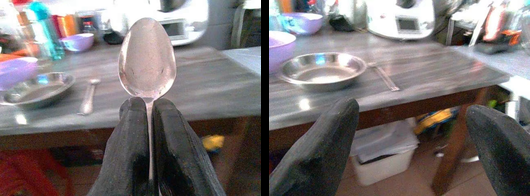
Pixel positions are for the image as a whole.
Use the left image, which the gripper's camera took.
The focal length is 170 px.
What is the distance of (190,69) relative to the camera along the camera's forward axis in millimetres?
419

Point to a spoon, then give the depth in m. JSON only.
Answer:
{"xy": [147, 59], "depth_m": 0.121}

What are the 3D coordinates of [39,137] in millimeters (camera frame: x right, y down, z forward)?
(-168, 77, 304)

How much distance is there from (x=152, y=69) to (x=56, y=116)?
0.249 metres

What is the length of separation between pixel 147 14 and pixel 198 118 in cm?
47.9

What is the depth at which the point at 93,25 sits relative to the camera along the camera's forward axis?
0.790 m

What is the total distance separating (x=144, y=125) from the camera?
0.225 ft

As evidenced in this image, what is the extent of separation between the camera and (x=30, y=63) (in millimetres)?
422

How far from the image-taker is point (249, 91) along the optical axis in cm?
29.6

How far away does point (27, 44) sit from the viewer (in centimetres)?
55.8

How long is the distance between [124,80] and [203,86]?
0.255 metres

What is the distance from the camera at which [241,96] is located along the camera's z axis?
0.949ft

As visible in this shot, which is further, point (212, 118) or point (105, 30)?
point (105, 30)

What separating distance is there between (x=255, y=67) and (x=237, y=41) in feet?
1.266

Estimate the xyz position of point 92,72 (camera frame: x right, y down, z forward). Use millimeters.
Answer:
(-110, -68, 482)

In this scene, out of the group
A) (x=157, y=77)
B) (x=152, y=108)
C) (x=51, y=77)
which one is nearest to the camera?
(x=152, y=108)

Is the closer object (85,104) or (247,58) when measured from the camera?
(85,104)

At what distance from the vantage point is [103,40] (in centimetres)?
84.2
